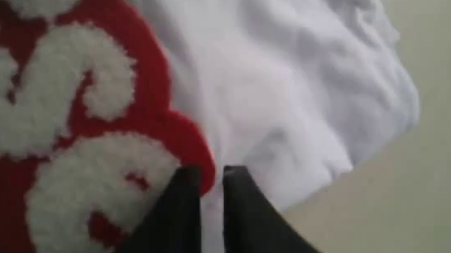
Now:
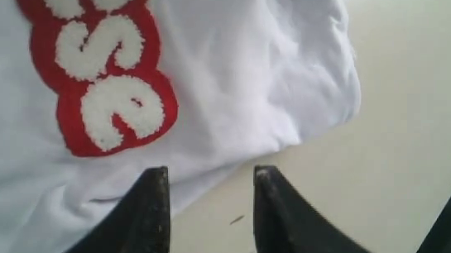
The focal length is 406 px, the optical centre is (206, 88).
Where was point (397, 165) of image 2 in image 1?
[418, 243]
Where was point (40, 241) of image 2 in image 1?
out of view
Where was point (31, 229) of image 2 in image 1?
out of view
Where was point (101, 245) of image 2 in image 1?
on the gripper
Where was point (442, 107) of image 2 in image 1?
out of view
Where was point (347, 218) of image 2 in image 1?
out of view
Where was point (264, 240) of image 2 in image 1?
on the gripper
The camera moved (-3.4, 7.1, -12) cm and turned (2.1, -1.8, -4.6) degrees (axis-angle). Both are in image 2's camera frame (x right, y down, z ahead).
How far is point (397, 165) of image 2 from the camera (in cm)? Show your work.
In image 1: (418, 243)
Lens distortion: small
With the camera's turn undone = (418, 243) rotated by (-2.1, 1.8, 4.6) degrees = (424, 281)
Disparity in y = 281 - 165 = 116 px
Pixels from centre = 281 - 88 = 193 px
Depth = (focal length · move down - pixels from centre · move ahead) / disparity = (406 · 7.1 - 193 · (-12)) / 116 = (2882.6 - (-2316)) / 116 = 5198.6 / 116 = 44.8 cm
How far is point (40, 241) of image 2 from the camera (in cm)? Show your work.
In image 1: out of view, so can't triangulate
Estimated depth ≈ 20.5 cm
